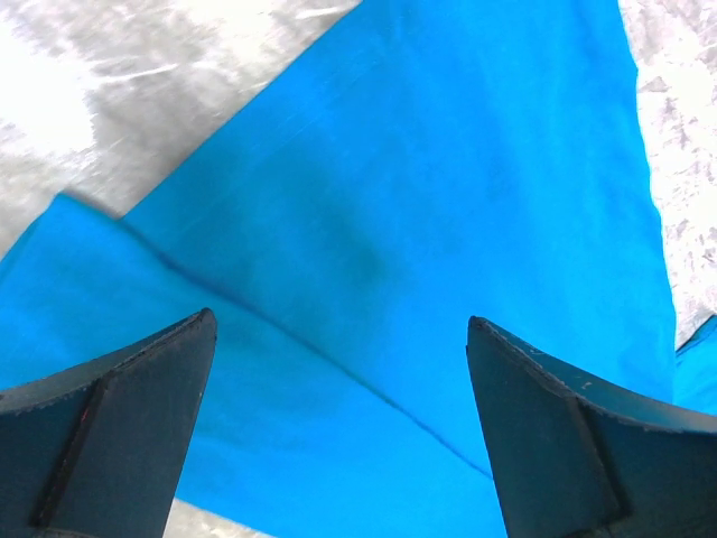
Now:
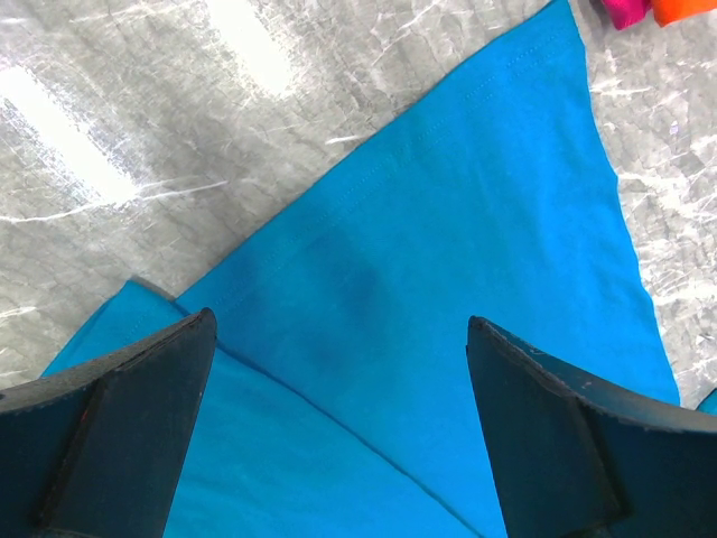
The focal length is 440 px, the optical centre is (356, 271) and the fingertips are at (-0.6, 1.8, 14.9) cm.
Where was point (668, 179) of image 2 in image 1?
[691, 77]
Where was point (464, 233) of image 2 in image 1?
[460, 137]
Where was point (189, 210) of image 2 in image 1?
[130, 102]
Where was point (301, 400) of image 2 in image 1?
[280, 332]
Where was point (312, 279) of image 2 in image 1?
[285, 192]
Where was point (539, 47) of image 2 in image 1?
out of view
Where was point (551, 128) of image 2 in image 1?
[567, 7]
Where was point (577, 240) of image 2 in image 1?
[588, 148]
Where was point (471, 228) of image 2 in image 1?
[468, 130]
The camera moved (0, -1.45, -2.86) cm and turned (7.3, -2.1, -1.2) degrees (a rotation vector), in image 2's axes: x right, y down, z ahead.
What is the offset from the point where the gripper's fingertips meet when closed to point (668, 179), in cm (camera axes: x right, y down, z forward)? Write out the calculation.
Same point in image 1: (691, 77)
Lens distortion: small
Corrected for the turn = (691, 77) rotated by (-7.3, 2.1, 1.2) degrees = (704, 143)
Parallax in x = 704 - 668 = 36 px
Pixels from centre = 704 - 356 = 348 px
Depth = (focal length · move right - pixels from centre · move ahead) / parallax = (440 · 0 - 348 · (-2.86)) / 36 = (0 - (-995.28)) / 36 = 995.28 / 36 = 27.6 cm
Right of the camera ≈ 19.8 cm
Down from the camera ≈ -5.9 cm
From the fingertips = (right, down, depth) - fingertips = (19.8, -5.9, 27.6) - (-0.6, 1.8, 14.9) = (20.4, -7.7, 12.7) cm
Is that point where the fingertips would close? no
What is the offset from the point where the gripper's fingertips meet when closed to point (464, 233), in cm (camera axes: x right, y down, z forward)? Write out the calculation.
Same point in image 1: (460, 137)
Lens distortion: small
Corrected for the turn = (460, 137) rotated by (-7.3, 2.1, 1.2) degrees = (476, 198)
Parallax in y = 198 - 233 = -35 px
Pixels from centre = 198 - 271 = -73 px
Depth = (focal length · move down - pixels from centre · move ahead) / parallax = (440 · (-1.45) - (-73) · (-2.86)) / (-35) = (-638 - 208.78) / (-35) = -846.78 / (-35) = 24.2 cm
Right of the camera = (x - centre x) · depth / focal length = (464 - 356) · 24.2 / 440 = 5.9 cm
Down from the camera = (y - centre y) · depth / focal length = (233 - 271) · 24.2 / 440 = -2.1 cm
From the fingertips = (right, down, depth) - fingertips = (5.9, -2.1, 24.2) - (-0.6, 1.8, 14.9) = (6.5, -3.9, 9.3) cm
Is that point where the fingertips would close? no
